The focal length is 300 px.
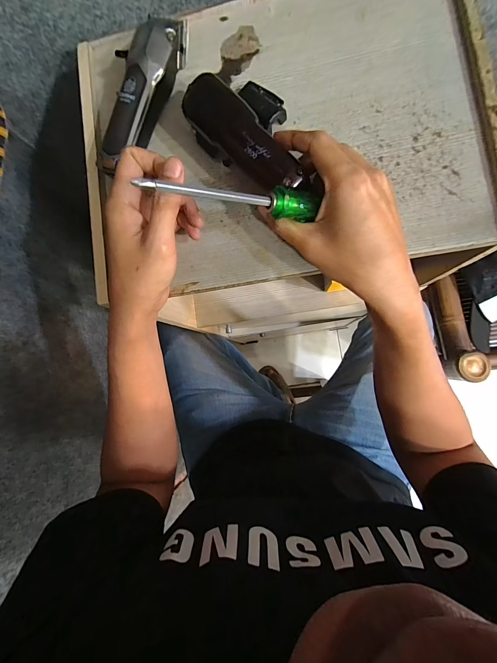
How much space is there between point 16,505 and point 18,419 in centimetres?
12.1

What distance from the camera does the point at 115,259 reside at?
0.251 m

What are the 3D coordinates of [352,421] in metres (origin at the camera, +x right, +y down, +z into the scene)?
(0.190, 0.163, 0.548)

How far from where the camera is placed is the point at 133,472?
14.35 inches

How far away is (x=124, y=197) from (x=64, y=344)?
44.1 cm

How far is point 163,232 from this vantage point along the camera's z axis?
23.9 centimetres

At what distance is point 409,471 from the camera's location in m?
0.374

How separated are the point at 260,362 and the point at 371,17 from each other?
40.05 inches

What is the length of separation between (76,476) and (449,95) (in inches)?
29.54

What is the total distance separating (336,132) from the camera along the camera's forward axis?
0.296 metres

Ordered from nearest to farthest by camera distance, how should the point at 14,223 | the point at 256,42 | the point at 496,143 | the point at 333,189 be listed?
the point at 333,189, the point at 496,143, the point at 256,42, the point at 14,223

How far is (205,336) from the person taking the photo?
0.698 metres

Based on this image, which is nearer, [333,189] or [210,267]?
[333,189]

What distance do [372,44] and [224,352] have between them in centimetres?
55.8

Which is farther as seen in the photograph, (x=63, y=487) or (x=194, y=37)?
(x=63, y=487)

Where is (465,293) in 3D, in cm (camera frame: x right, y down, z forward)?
(49.7, -8.6, 68.9)

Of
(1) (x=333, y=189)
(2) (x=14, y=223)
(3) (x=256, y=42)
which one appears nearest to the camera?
(1) (x=333, y=189)

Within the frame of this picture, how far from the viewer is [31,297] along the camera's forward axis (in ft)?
1.712

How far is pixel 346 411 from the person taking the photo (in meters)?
0.557

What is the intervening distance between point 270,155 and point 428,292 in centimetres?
63.6

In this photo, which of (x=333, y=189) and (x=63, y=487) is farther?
(x=63, y=487)

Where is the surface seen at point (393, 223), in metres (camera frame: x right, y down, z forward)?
(0.113, -0.085, 0.234)

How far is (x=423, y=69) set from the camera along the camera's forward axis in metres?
0.288
